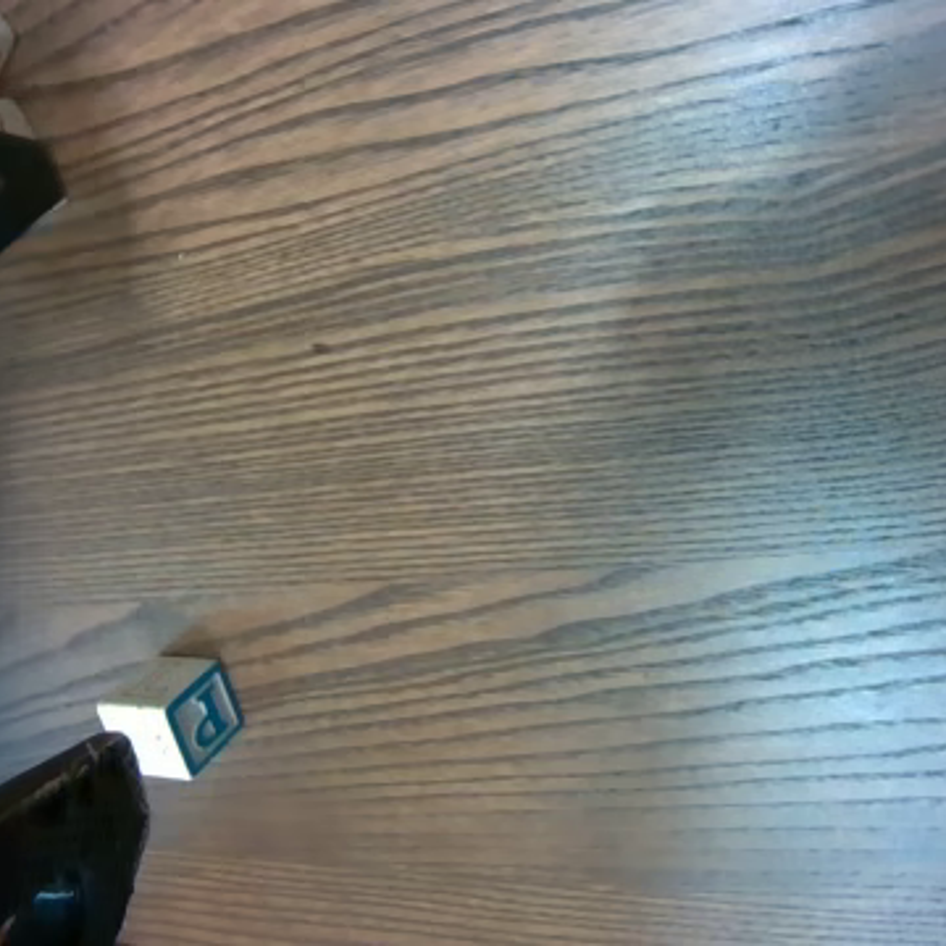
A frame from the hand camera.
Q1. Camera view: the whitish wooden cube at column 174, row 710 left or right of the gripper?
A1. left

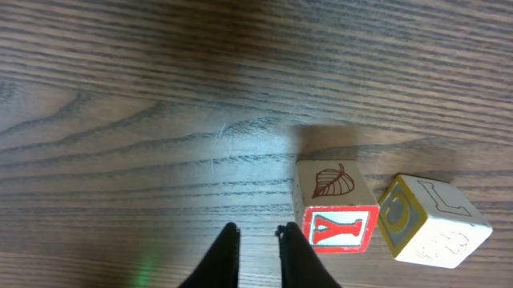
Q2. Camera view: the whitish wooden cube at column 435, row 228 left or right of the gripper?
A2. right

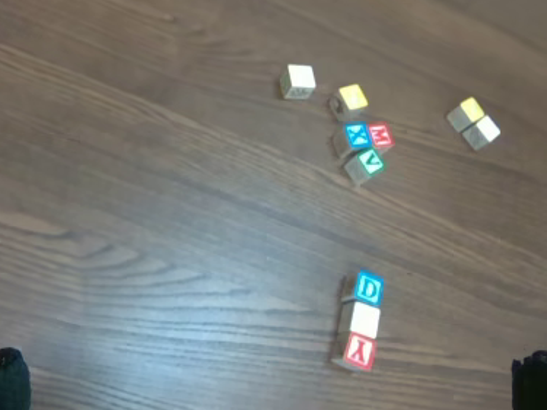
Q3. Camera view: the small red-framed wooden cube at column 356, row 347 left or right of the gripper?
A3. right

